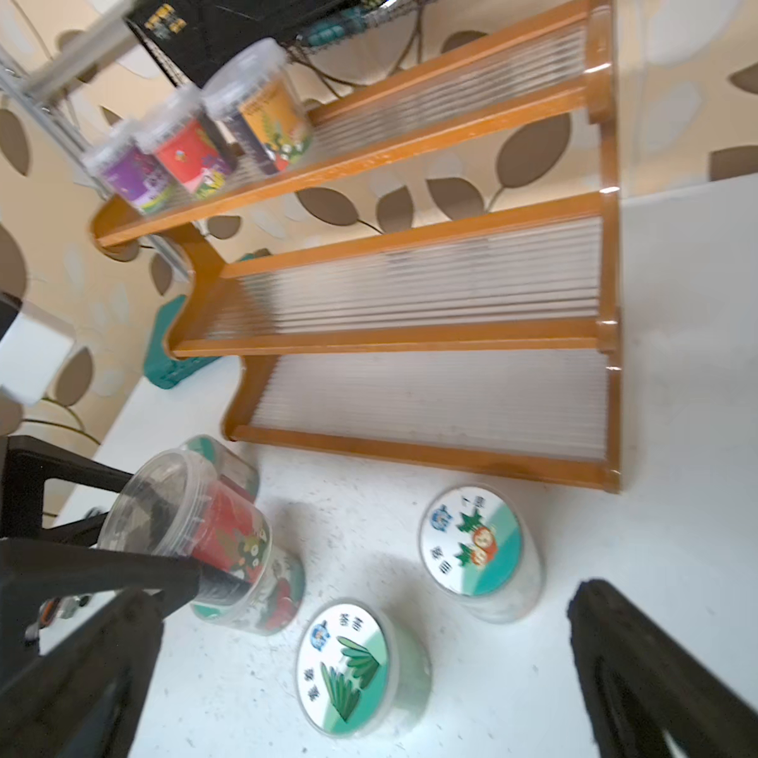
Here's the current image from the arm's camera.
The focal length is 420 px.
### Going 20 cm along the direction the fingers point: short of the seed container located at (193, 519) still?
A. Yes
B. No
B.

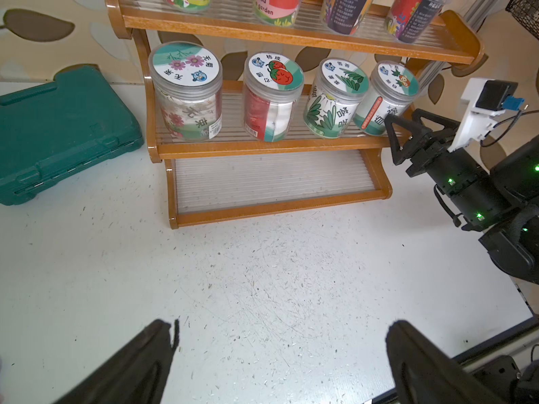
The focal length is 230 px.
### Going 66 cm along the direction the fingers point: short of the seed container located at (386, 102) still?
A. No
B. Yes
A.

